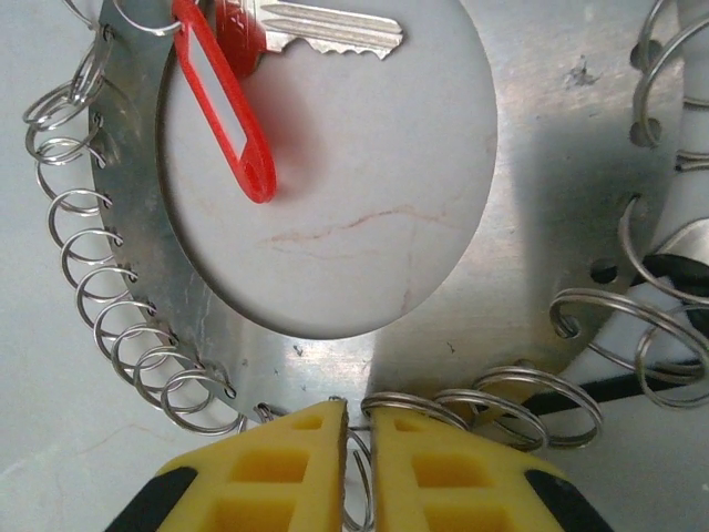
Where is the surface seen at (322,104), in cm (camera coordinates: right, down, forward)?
(-0.6, -3.5, 9.5)

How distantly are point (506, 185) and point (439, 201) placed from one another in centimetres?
1.3

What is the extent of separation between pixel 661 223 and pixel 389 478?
61 millimetres

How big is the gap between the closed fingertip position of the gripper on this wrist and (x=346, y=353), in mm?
15

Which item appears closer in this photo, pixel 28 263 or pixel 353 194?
pixel 353 194

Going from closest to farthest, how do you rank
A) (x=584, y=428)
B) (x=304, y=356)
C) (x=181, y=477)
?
(x=181, y=477), (x=584, y=428), (x=304, y=356)

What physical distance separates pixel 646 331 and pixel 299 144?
7.8cm

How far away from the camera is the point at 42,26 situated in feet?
0.425

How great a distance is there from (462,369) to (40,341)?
15.6 cm

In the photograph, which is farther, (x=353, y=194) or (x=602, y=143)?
(x=353, y=194)

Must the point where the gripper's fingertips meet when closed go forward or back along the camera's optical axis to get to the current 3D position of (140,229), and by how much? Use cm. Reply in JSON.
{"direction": "forward", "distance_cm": 2.5}

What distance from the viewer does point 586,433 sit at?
3.20 inches

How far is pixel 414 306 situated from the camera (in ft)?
0.307

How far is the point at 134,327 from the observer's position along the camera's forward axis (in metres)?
0.125

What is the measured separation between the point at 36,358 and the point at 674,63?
20.6 cm

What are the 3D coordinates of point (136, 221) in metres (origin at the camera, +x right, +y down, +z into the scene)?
(-0.059, -0.012, 0.118)

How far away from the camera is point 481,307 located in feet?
0.275

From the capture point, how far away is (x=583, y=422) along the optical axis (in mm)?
82

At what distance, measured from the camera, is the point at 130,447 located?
0.481ft

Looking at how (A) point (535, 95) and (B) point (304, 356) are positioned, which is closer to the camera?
(A) point (535, 95)

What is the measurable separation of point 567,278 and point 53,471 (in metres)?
0.200

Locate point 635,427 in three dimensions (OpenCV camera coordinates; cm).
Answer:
(5.2, 2.9, 7.9)

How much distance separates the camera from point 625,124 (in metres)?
0.072

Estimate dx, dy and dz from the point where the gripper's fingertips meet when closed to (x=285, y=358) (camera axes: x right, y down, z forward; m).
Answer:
(-0.018, -0.011, 0.012)

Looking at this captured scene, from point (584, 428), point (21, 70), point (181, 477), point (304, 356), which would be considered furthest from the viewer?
point (21, 70)

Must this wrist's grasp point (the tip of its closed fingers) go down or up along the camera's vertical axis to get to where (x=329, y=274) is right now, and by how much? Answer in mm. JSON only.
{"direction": "up", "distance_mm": 32}

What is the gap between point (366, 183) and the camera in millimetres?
93
